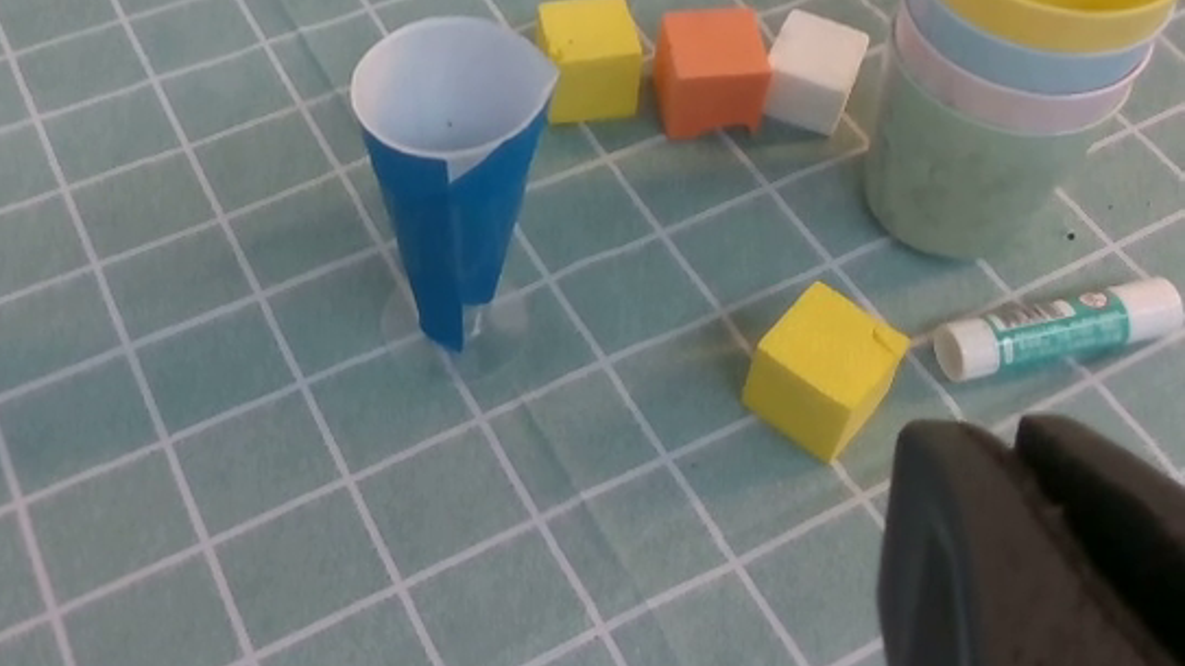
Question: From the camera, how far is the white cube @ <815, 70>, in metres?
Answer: 0.50 metres.

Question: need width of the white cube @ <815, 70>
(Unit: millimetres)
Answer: 33 millimetres.

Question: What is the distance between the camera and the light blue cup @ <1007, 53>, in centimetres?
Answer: 39 centimetres.

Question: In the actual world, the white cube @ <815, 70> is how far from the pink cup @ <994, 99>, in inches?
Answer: 4 inches.

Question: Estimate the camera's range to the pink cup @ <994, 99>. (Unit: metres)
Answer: 0.40 metres.

